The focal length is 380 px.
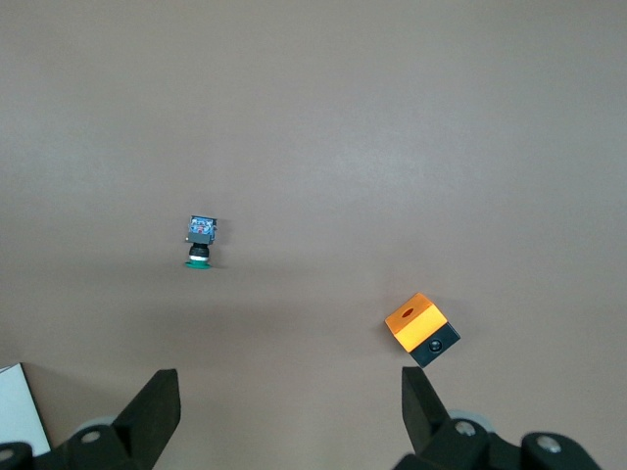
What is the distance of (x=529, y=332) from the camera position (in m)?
0.607

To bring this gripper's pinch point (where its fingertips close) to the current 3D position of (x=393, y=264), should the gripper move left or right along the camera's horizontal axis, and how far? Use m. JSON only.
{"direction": "right", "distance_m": 0.133}

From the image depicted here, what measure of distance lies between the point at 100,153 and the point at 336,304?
17.11 inches

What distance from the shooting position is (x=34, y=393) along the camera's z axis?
2.007 ft

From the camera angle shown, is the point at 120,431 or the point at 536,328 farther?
the point at 536,328

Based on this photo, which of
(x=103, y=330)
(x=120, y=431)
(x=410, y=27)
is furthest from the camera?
(x=103, y=330)

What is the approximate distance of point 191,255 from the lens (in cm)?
56.7

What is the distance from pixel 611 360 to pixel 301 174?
0.586 m

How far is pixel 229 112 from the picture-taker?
57.5 centimetres

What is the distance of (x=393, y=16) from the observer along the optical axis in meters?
0.562

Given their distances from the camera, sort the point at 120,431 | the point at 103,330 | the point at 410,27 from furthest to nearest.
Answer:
1. the point at 103,330
2. the point at 410,27
3. the point at 120,431

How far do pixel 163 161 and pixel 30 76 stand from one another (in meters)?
0.233

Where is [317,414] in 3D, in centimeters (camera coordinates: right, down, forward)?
(0.4, 29.3, 62.0)

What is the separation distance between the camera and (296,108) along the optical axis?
0.574 m

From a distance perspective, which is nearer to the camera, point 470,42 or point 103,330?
point 470,42

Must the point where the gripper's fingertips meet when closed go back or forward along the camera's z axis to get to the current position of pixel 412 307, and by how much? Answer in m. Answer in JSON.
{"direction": "forward", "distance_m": 0.404}

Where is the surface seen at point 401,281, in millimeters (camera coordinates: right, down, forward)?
(135, 71, 599)

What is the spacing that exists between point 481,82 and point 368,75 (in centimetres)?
17.2

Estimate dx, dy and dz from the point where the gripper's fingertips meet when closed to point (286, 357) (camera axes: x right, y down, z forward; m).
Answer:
(-0.036, 0.136, 0.446)

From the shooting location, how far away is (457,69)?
57.0cm

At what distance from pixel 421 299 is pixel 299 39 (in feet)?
1.412

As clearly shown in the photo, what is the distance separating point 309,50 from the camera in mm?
566

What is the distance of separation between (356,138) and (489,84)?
0.218 m

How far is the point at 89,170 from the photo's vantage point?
582 mm

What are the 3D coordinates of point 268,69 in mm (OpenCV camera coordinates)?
(-70, -252, 569)

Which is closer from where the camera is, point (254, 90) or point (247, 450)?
point (254, 90)

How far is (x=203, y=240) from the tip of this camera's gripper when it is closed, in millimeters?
435
